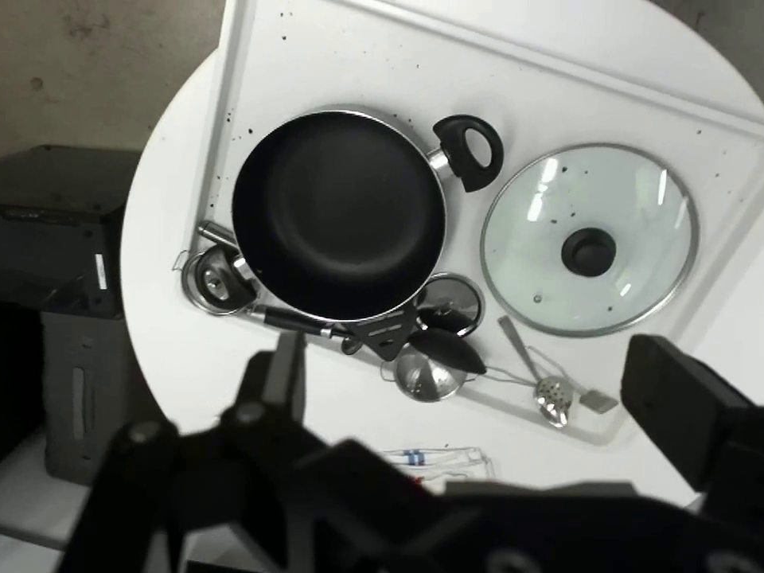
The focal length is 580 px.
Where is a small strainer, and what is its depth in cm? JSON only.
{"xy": [430, 379], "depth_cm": 81.9}
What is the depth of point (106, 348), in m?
1.541
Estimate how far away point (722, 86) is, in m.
0.626
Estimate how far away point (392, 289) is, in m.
0.750
